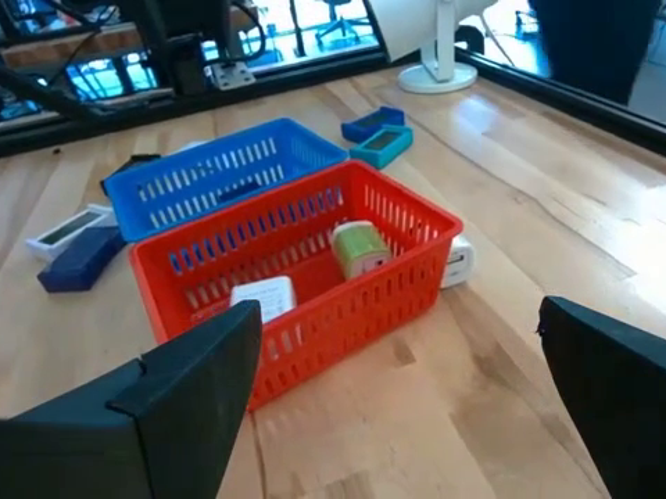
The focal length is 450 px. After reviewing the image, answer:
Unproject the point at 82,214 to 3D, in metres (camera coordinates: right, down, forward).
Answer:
(-0.219, -0.031, 0.416)

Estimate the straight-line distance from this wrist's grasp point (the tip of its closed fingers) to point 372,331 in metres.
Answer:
0.139

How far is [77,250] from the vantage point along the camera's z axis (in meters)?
0.362

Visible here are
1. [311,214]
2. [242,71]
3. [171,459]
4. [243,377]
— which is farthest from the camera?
[242,71]

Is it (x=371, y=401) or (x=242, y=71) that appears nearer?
(x=371, y=401)

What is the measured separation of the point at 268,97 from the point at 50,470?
0.668 meters

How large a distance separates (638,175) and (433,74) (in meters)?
0.308

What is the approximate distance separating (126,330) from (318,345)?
14.8 centimetres

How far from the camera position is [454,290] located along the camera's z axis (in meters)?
0.276

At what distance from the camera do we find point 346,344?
236mm

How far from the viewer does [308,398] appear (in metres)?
0.232

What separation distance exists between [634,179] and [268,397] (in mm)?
320

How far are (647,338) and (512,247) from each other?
0.769ft

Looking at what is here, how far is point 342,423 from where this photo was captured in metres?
0.217

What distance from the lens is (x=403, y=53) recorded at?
0.558m

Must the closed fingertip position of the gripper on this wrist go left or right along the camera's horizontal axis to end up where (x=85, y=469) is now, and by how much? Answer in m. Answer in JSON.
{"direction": "left", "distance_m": 0.046}

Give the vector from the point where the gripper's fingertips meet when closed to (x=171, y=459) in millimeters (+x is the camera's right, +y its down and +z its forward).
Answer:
(-43, 13, -39)

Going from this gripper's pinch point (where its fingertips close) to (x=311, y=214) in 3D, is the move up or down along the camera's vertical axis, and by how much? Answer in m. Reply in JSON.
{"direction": "up", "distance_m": 0.043}

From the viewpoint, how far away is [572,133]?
1.371 ft

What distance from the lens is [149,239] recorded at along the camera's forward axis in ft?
0.891

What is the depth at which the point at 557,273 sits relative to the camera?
0.892 feet

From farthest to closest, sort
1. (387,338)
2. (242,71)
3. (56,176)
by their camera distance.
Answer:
(242,71), (56,176), (387,338)

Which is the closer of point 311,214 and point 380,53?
point 311,214

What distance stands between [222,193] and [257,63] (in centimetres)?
45.1

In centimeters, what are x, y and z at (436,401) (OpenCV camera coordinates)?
(5.0, 7.4, 21.6)

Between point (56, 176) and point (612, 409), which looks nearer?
point (612, 409)

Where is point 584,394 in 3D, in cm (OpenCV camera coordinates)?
(5.0, 2.9, 8.6)
